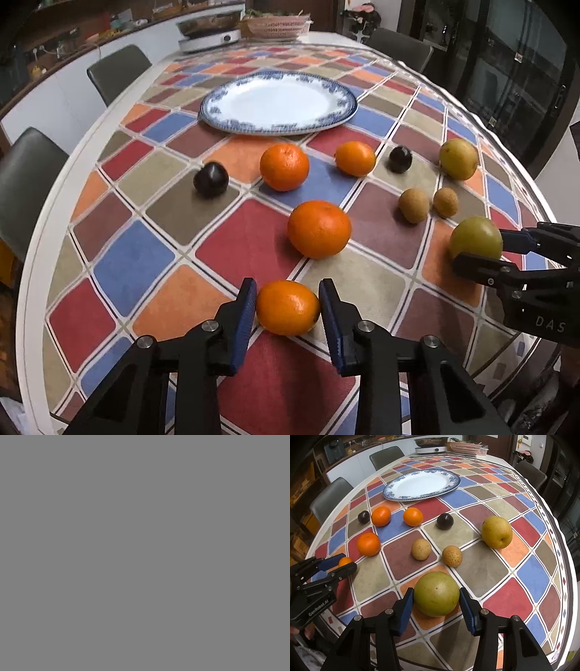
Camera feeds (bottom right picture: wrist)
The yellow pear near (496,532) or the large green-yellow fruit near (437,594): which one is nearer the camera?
Going with the large green-yellow fruit.
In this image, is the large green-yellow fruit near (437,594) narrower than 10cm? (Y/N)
Y
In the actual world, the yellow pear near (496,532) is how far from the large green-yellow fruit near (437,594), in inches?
roughly 4.2in
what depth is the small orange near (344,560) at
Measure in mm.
Close to 134mm.
